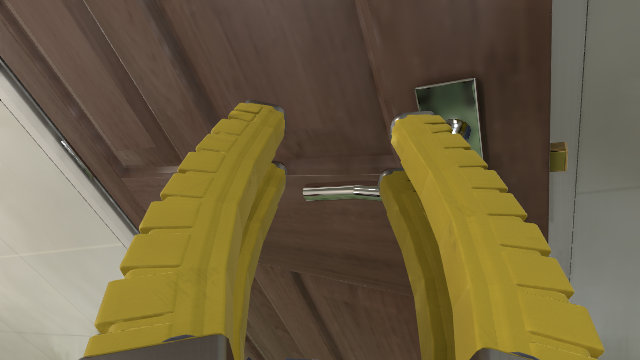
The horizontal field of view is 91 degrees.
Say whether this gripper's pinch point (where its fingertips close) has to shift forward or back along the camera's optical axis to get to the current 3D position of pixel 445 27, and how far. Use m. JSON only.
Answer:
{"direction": "forward", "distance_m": 0.059}

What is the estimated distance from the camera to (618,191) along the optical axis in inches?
16.05

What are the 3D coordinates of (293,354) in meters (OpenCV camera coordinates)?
(-0.063, 0.413, 0.744)

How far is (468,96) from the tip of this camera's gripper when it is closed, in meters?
0.129

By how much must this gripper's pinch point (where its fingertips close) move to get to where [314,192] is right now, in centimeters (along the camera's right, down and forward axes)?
(-1.2, 2.2, 12.3)

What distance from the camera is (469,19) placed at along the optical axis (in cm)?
19.7

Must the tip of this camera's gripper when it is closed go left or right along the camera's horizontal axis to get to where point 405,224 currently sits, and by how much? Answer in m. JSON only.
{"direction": "right", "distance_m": 0.027}

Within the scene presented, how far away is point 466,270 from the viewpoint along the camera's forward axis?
0.074 meters

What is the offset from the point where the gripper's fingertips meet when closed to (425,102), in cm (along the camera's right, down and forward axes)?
(7.2, -4.6, 8.9)

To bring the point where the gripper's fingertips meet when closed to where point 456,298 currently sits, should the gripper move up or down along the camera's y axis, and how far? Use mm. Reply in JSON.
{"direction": "down", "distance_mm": 41}

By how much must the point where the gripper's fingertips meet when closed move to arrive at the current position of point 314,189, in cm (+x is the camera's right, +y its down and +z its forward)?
(-1.2, 2.0, 12.3)

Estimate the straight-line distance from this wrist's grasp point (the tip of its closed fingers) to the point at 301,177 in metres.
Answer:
0.215

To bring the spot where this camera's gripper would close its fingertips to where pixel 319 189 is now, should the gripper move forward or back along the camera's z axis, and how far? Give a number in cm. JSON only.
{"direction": "forward", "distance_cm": 11.9}

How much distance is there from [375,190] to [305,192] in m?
0.070

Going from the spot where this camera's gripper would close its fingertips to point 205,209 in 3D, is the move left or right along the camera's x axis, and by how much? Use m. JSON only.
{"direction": "left", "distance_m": 0.038}

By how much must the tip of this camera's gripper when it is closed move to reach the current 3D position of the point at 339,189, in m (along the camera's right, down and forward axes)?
(0.008, 0.019, 0.104)

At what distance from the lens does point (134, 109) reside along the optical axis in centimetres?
45.3

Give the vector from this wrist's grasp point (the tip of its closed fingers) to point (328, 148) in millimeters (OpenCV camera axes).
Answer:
(2, -21, 182)
